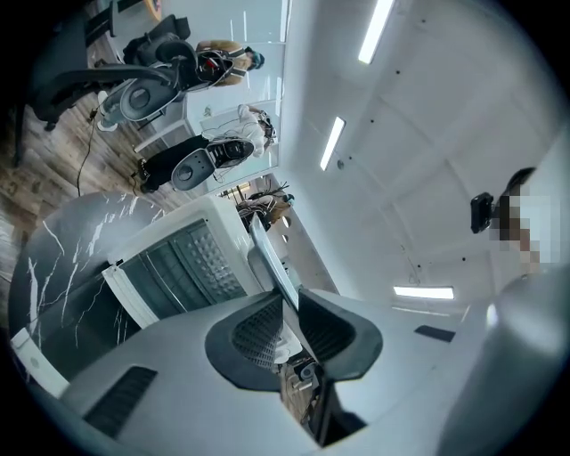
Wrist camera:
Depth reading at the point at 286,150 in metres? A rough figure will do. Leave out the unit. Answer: 3.6
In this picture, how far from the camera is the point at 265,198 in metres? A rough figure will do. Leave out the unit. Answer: 1.6
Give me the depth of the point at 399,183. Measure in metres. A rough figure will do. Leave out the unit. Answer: 2.2
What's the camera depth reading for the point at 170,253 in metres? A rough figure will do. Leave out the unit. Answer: 0.3
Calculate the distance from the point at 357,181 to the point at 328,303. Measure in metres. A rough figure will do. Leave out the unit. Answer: 3.7
